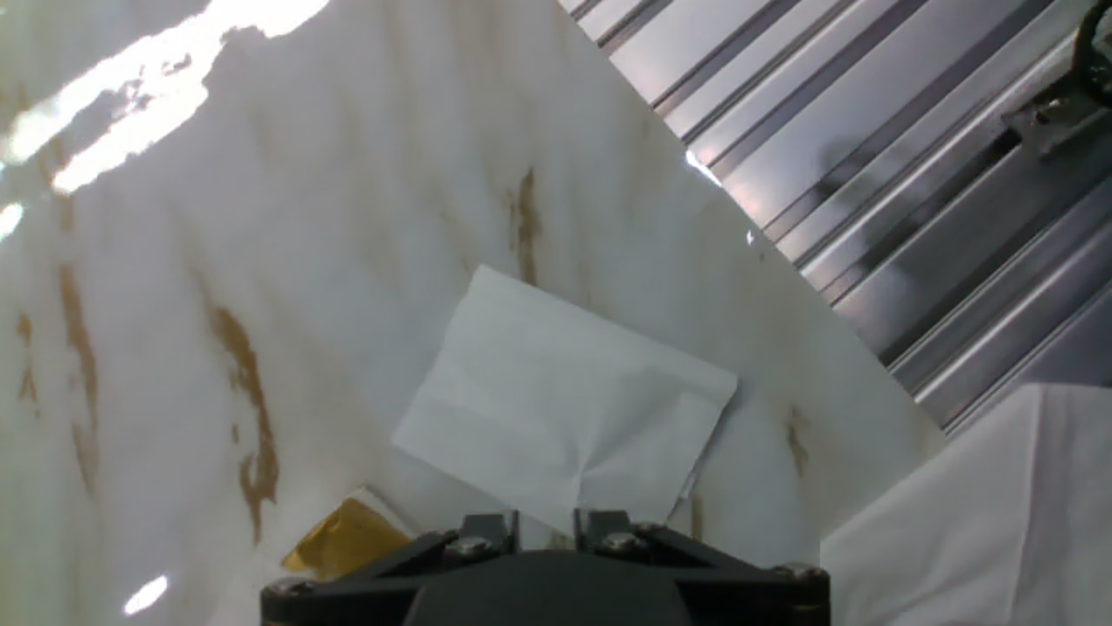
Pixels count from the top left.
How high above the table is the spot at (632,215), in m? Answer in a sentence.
Its height is 0.000 metres.
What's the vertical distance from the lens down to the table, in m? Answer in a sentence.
The camera is at 0.337 metres.
